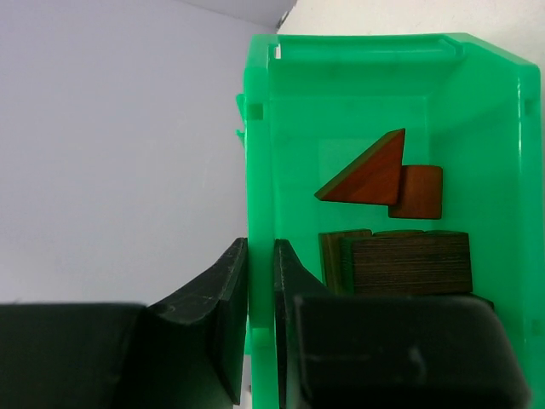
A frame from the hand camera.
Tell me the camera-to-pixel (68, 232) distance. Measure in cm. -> About 53.8 cm.
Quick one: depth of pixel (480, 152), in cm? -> About 16.3 cm.
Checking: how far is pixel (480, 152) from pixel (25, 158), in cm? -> About 60.9 cm.
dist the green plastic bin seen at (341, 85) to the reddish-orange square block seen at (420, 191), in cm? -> About 7.8 cm.
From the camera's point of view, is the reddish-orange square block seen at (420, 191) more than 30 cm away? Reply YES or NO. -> NO.
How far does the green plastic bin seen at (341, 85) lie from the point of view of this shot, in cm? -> About 19.5 cm.
